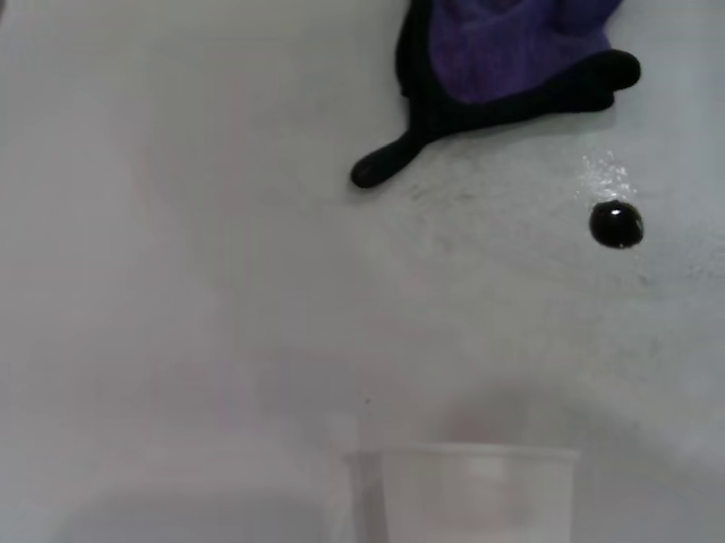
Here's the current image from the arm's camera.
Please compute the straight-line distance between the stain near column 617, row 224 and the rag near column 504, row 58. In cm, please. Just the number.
10.3
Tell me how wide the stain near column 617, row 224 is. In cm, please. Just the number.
2.4
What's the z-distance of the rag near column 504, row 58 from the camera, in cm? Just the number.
35.7
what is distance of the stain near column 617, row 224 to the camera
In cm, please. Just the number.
33.0
